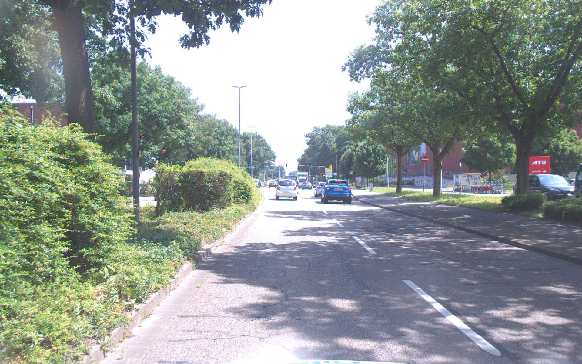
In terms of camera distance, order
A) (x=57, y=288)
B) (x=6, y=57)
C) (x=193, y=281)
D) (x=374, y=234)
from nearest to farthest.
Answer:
(x=57, y=288) < (x=193, y=281) < (x=374, y=234) < (x=6, y=57)

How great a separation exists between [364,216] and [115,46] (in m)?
12.4

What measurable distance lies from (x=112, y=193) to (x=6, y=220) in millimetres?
2047

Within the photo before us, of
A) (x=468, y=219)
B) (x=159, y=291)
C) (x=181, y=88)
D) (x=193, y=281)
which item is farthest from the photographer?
(x=181, y=88)

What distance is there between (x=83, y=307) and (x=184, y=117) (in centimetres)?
5709

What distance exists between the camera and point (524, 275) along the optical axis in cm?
788

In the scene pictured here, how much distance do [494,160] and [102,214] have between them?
51435 mm

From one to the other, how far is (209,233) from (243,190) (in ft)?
38.5

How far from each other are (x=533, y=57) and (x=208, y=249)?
12.6m

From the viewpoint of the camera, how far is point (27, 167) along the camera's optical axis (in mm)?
4364

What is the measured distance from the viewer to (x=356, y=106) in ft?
139

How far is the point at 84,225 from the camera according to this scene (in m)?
5.50

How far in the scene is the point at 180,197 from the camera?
18231 millimetres

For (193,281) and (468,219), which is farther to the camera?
(468,219)

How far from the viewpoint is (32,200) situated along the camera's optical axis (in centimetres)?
445

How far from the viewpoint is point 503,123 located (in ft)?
65.0

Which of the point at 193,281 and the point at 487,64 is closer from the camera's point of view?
the point at 193,281

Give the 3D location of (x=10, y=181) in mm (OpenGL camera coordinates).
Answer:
(-2374, -23, -4074)

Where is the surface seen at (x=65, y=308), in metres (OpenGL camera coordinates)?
(-1.97, -1.05, -4.18)

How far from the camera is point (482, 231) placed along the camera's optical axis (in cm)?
1379

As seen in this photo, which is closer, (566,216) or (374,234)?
(374,234)

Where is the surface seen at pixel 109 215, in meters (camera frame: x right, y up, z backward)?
(-2.21, -0.42, -5.82)

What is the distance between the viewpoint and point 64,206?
17.9ft
